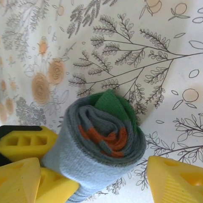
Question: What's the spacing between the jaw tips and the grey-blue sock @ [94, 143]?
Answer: 0.015 m

